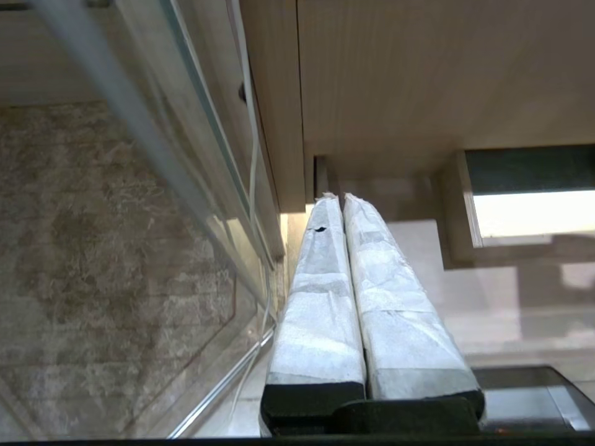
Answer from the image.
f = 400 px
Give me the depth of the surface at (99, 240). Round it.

The camera is 1.09 m from the surface at (99, 240).

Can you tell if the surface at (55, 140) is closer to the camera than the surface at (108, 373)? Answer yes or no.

no

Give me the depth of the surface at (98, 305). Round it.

That's 1.02 m.

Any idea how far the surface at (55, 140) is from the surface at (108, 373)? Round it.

Best guess: 0.71 m.

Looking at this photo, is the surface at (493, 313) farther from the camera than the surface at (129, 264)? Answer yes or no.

no

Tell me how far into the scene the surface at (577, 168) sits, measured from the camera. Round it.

Looks like 0.91 m.

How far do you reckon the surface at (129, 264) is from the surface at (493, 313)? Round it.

It's about 0.88 m.

